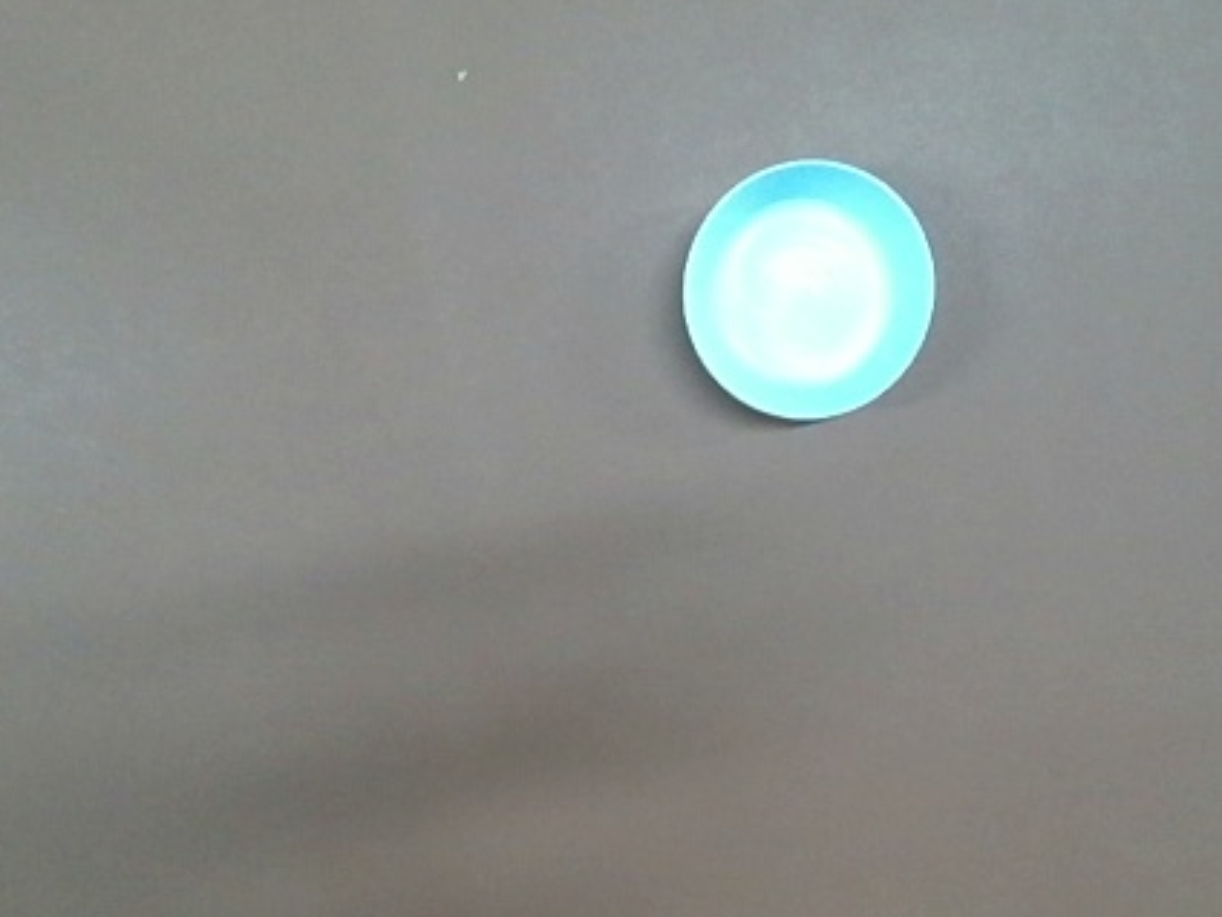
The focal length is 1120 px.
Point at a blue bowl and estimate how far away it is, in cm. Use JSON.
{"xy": [808, 272], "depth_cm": 56.4}
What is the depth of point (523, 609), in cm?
61.8
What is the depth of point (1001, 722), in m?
0.627
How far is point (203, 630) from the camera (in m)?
0.627
